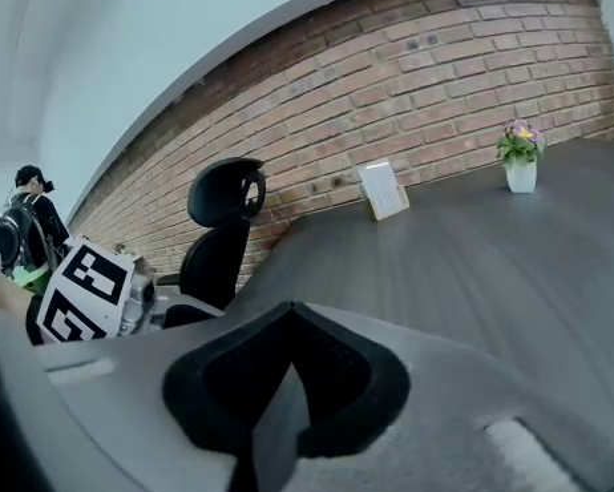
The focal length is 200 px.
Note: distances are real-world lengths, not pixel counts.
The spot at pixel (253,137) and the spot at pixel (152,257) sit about 120.6 centimetres from each other.
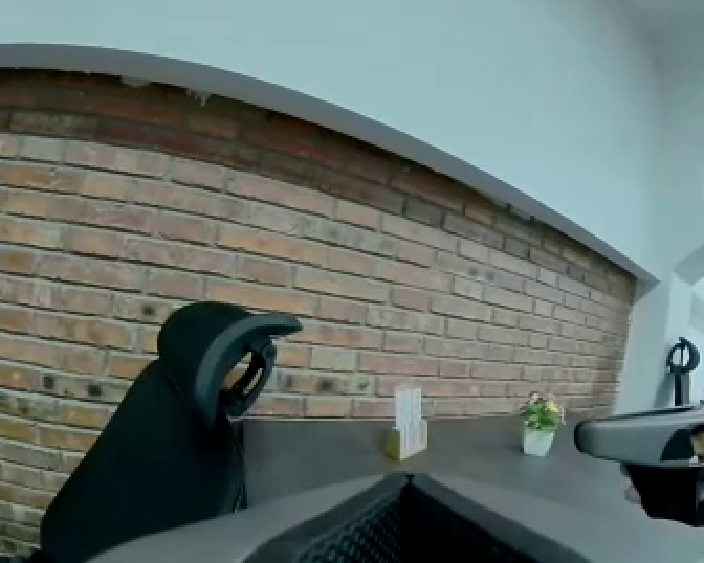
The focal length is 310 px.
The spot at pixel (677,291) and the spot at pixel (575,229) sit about 91.5 centimetres from each other.
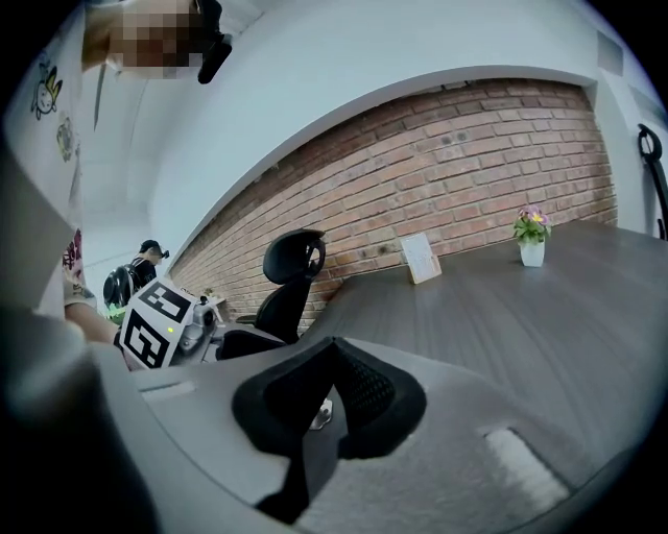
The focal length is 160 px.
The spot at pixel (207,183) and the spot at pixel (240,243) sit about 49.3 centimetres from each other.
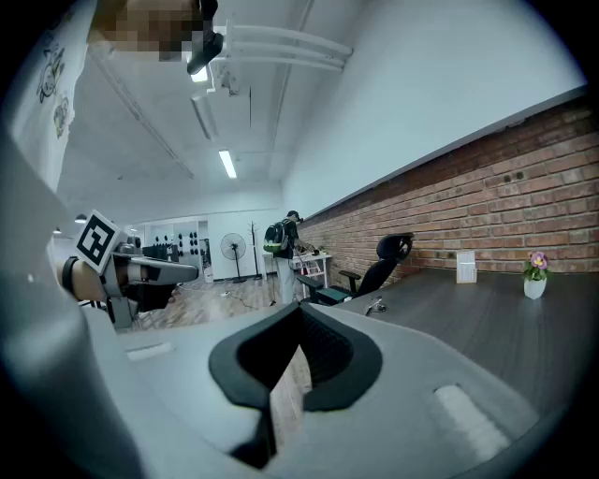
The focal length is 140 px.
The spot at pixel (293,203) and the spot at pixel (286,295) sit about 213.9 centimetres from each other.
